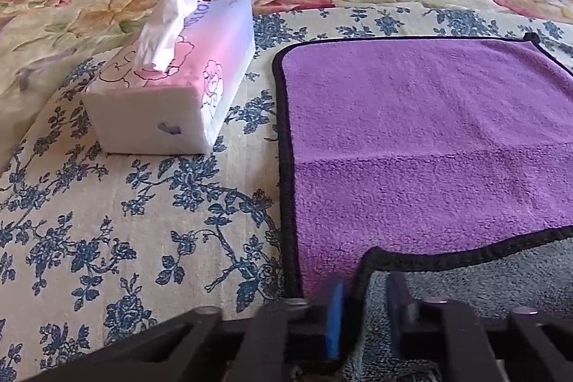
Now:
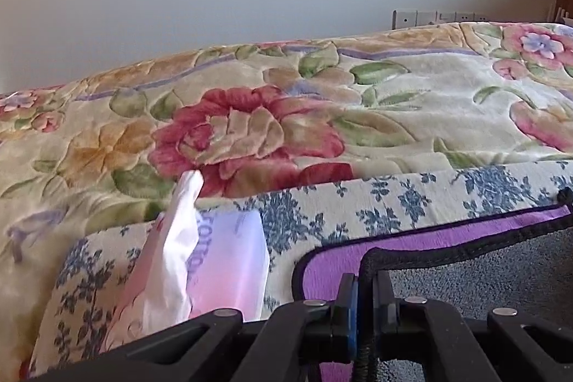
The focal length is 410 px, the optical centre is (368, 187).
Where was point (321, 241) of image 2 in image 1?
[302, 42]
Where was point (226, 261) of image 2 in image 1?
[217, 19]
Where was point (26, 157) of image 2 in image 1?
[38, 24]
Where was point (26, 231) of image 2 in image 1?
[34, 68]
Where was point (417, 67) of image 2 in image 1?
out of view
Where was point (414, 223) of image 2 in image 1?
[387, 37]
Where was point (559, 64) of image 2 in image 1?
out of view
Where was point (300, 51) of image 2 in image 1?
out of view
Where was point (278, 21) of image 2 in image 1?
out of view
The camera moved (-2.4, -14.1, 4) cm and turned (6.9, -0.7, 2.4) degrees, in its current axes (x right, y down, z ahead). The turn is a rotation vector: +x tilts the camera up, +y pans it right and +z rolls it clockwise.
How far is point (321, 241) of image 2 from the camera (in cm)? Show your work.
Same point in image 1: (302, 42)
Lens distortion: too large to triangulate
Depth ≈ 35.6 cm
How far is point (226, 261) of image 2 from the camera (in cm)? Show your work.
Same point in image 1: (217, 19)
Lens distortion: too large to triangulate
Depth ≈ 26.0 cm
